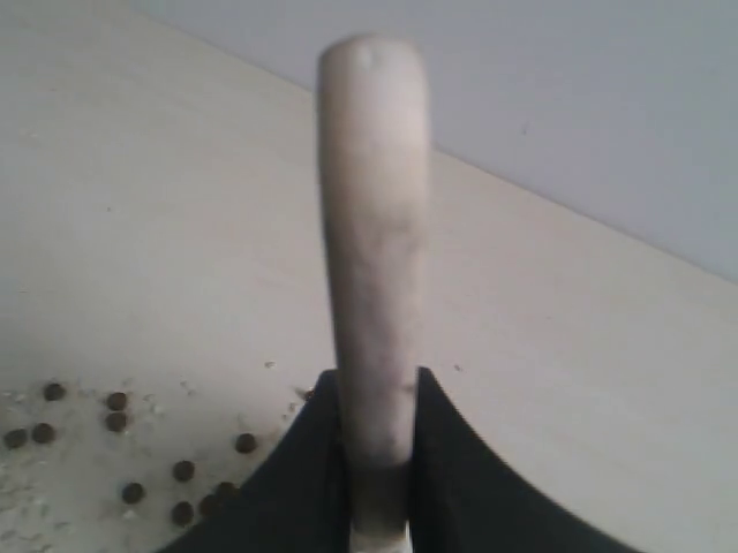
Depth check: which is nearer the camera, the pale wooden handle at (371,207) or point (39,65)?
pale wooden handle at (371,207)
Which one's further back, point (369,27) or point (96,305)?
point (369,27)
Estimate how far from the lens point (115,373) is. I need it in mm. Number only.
253
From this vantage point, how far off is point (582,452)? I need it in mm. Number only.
271
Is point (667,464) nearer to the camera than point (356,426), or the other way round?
point (356,426)
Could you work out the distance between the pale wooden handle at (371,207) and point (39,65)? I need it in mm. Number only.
444
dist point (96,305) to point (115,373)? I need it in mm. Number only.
41
